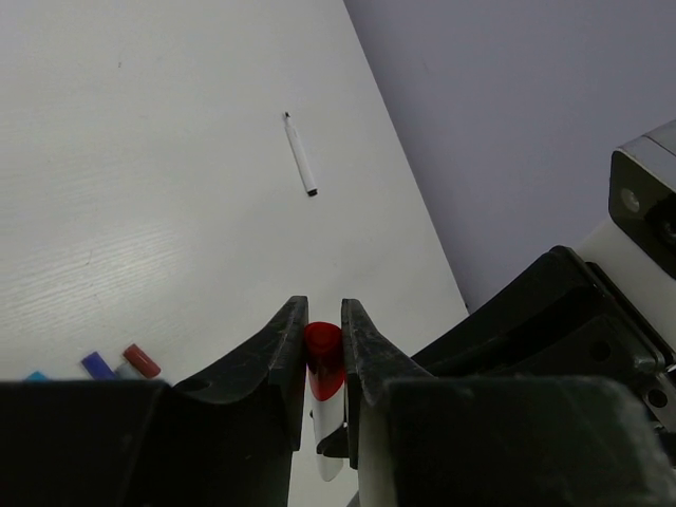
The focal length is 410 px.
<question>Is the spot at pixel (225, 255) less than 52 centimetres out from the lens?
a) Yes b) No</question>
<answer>a</answer>
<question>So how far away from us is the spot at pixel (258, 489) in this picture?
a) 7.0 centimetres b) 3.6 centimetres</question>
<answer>a</answer>
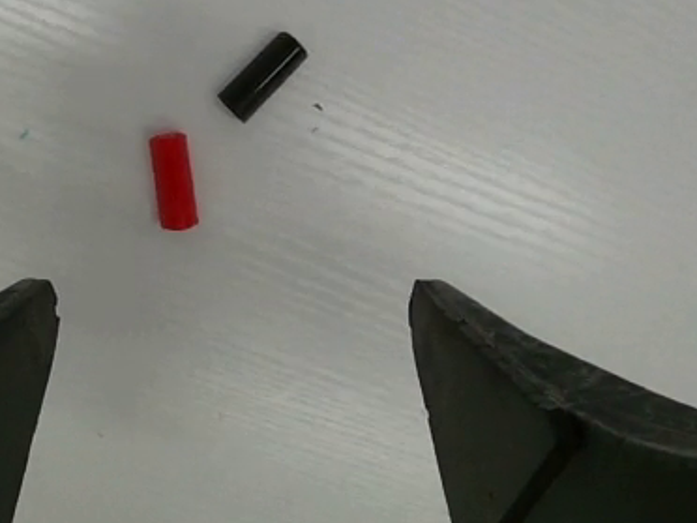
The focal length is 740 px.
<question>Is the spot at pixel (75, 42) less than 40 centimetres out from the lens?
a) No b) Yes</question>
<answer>b</answer>
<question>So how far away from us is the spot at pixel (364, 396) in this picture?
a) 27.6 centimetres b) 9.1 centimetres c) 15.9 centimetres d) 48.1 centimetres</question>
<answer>a</answer>
